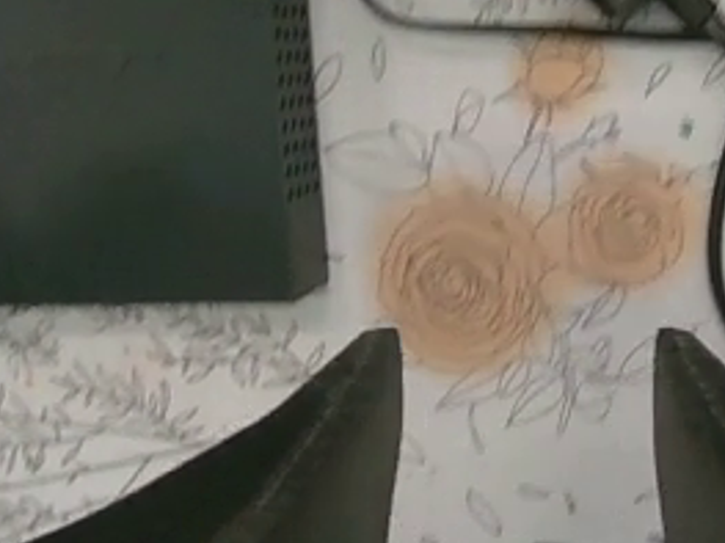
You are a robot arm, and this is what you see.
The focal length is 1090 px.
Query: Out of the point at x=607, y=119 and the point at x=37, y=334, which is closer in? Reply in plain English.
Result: Going with the point at x=607, y=119.
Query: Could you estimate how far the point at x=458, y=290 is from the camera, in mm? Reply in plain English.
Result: Roughly 256 mm from the viewpoint.
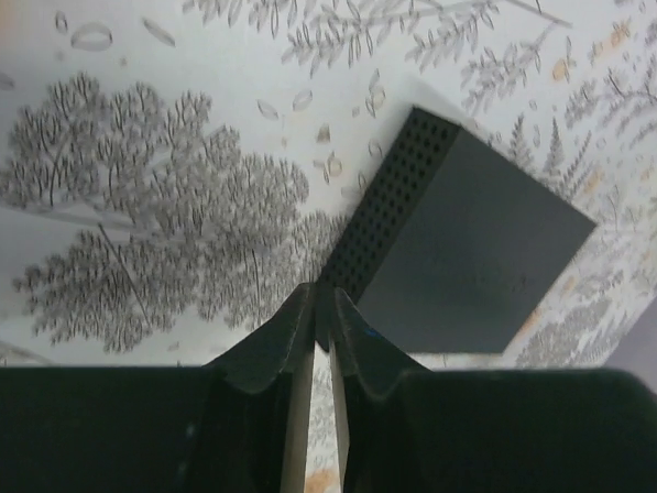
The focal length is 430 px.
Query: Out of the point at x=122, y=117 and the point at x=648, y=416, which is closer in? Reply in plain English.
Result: Going with the point at x=648, y=416.
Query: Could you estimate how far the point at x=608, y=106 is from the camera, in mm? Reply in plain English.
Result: Roughly 237 mm from the viewpoint.
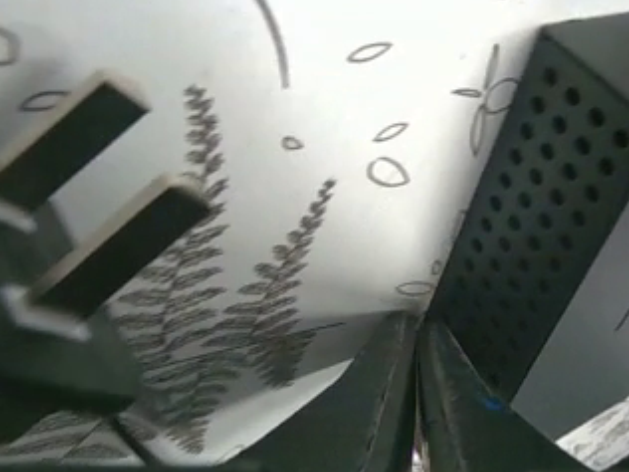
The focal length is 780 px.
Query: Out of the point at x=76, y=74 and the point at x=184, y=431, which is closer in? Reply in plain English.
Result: Going with the point at x=76, y=74.
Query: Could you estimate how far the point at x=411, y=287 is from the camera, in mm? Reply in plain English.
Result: Roughly 142 mm from the viewpoint.
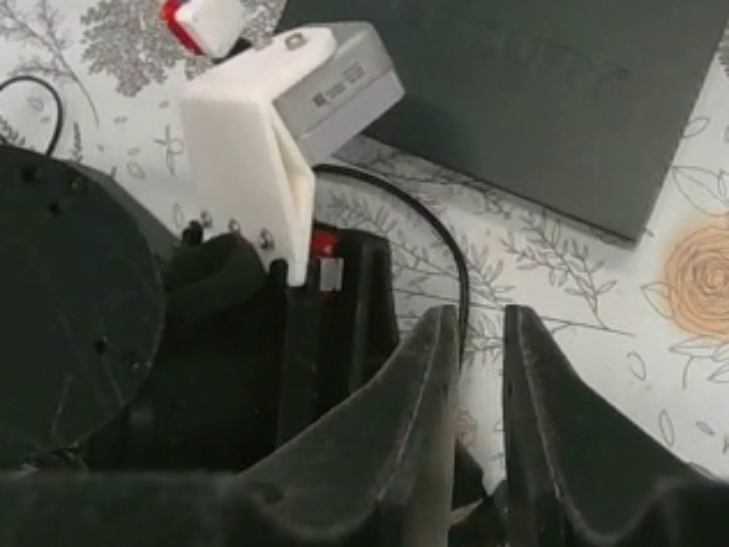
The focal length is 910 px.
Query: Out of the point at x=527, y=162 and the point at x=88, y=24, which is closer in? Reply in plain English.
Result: Going with the point at x=527, y=162.
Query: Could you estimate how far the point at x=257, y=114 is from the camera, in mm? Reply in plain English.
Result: Roughly 235 mm from the viewpoint.
